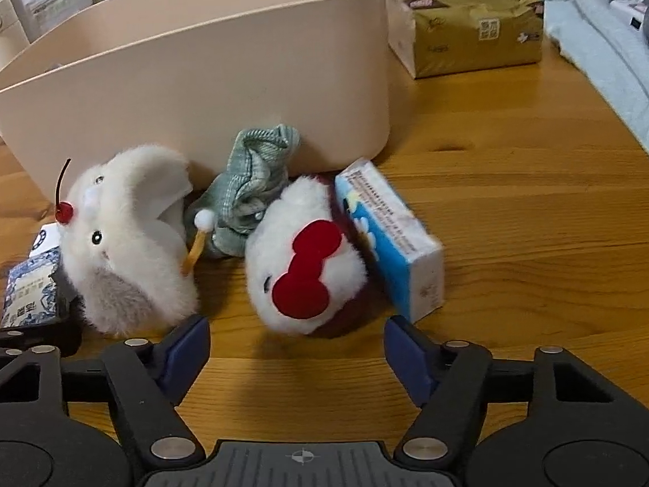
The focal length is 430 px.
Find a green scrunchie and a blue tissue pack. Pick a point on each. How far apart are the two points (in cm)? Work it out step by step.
Green scrunchie: pixel (255, 178), depth ~ 19.4 cm
Blue tissue pack: pixel (392, 235), depth ~ 16.9 cm
Difference across the image ~ 6.3 cm
Depth difference = 19.4 - 16.9 = 2.5 cm
Distance = sqrt(difference across the image**2 + depth difference**2) = sqrt(6.3**2 + 2.5**2) = 6.8 cm
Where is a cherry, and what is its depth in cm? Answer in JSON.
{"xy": [65, 213], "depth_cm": 18.5}
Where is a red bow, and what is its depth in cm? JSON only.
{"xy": [306, 258], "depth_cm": 16.2}
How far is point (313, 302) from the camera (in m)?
0.158
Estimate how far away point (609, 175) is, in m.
0.229
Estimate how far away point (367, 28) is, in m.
0.201
